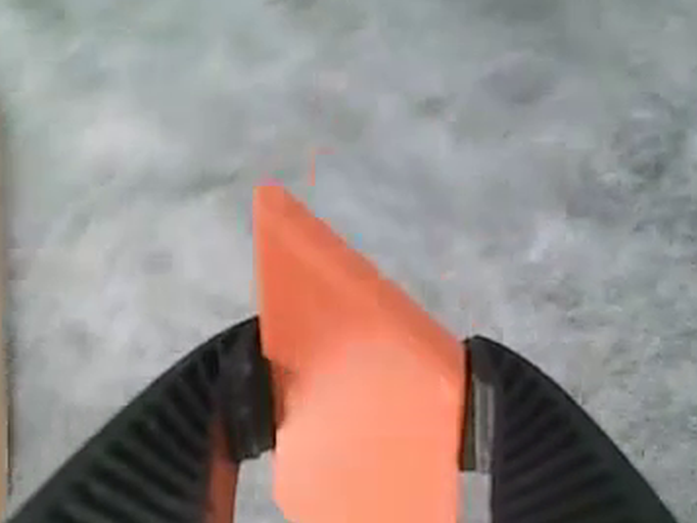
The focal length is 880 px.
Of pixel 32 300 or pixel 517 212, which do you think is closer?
pixel 517 212

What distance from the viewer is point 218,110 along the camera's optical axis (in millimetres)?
192

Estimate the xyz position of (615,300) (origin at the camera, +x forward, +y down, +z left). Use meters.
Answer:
(0.211, 0.010, -0.065)

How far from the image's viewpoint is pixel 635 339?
0.217 metres

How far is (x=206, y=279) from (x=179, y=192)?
24 mm

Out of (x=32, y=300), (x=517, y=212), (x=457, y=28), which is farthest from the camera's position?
(x=32, y=300)

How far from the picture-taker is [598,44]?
179 millimetres

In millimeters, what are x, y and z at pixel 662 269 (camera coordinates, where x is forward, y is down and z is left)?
(206, 2, -74)

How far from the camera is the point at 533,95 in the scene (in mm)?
186

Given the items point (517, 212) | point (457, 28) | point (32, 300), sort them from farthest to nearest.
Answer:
point (32, 300), point (517, 212), point (457, 28)

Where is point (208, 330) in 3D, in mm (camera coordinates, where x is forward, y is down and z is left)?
(223, 17, 35)

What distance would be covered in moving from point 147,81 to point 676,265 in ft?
0.418

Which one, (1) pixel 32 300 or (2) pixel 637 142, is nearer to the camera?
(2) pixel 637 142

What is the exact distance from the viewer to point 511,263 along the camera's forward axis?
208mm

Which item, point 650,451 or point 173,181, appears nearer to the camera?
point 173,181

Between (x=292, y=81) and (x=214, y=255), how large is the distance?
4.9cm

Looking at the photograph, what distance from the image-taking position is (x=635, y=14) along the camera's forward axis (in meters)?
0.175

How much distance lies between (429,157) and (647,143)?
48 millimetres

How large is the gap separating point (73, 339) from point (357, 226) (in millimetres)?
80

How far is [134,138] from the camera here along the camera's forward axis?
19.7 cm

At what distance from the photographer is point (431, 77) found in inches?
7.27

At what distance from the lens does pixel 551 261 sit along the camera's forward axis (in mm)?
207

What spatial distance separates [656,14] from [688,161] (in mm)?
35
